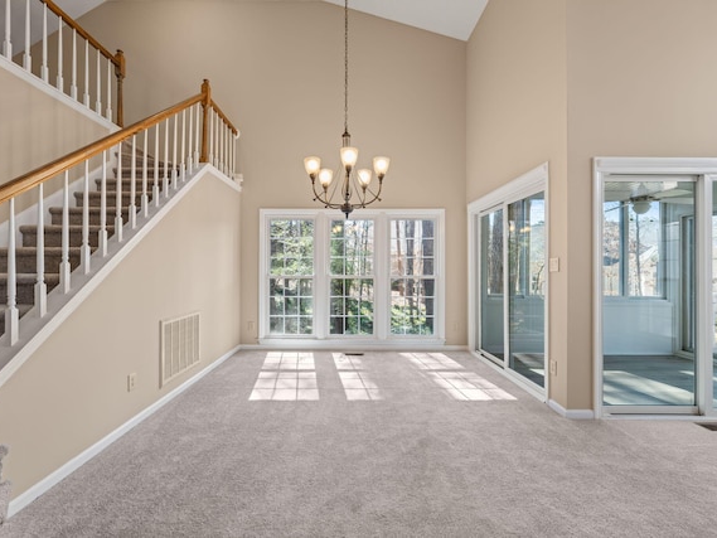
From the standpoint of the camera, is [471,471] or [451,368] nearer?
[471,471]

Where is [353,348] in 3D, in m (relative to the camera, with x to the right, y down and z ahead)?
(-0.08, 1.18, 6.18)

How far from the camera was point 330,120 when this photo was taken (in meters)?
6.10

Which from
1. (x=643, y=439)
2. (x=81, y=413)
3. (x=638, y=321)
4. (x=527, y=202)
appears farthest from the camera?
(x=527, y=202)

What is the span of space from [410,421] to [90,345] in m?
2.35

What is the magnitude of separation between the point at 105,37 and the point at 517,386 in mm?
7268

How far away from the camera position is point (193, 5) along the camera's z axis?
6.04 meters

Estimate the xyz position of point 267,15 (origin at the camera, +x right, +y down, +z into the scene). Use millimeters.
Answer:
(-1342, -3730, 6096)

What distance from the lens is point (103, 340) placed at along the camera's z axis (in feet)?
8.91

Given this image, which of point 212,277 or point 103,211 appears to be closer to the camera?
point 103,211

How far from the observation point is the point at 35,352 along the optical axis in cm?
210

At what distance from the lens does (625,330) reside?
362 cm

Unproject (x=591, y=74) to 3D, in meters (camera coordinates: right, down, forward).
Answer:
(1.89, -1.57, 3.44)

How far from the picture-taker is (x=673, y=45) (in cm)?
347

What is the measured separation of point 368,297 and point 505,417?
3.10m

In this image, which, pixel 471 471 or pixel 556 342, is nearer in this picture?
pixel 471 471

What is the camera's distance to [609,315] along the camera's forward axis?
141 inches

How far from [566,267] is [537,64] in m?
1.96

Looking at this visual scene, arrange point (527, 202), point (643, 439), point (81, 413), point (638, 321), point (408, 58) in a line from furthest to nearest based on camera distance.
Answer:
point (408, 58) → point (527, 202) → point (638, 321) → point (643, 439) → point (81, 413)

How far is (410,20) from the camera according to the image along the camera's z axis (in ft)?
19.9

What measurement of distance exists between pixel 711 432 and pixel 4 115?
6.26m

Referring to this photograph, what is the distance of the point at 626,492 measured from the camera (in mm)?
2329

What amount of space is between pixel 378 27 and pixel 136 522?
6.52 m
